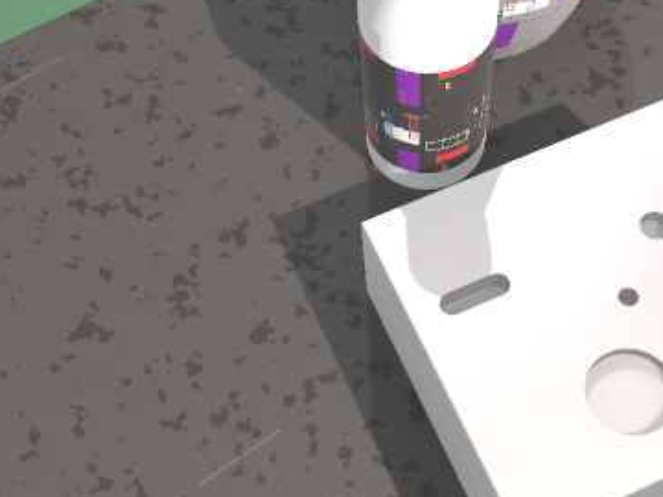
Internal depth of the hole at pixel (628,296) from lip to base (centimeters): 1.2 cm
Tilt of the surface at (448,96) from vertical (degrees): 0°
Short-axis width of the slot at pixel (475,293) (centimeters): 1.0 cm
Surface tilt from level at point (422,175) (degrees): 90°
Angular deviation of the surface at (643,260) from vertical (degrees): 90°
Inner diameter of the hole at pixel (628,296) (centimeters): 0.8 cm
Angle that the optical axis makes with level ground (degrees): 63°
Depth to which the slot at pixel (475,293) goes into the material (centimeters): 1.2 cm
